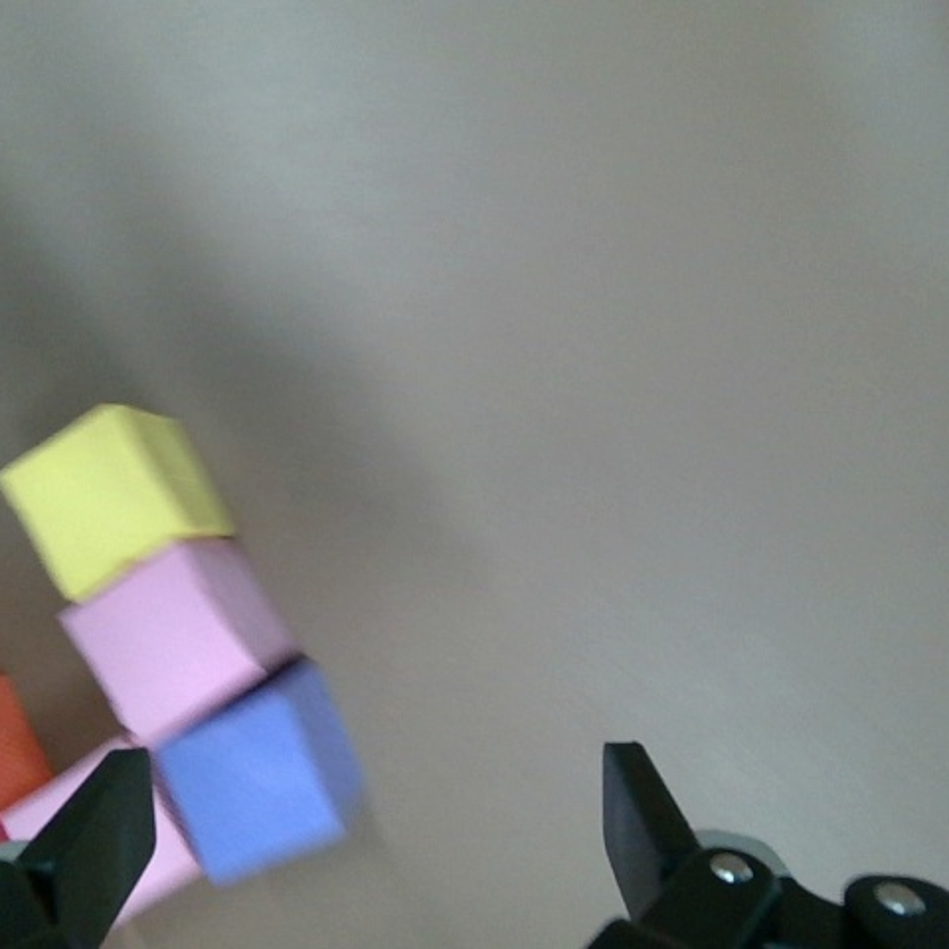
Is the purple block near [184, 633] positioned less than 90mm from the arm's fingertips? Write 1 for yes and 0 for no. Answer: 0
Looking at this frame, how far are the fingertips from the yellow block near [115, 489]? Answer: 209mm
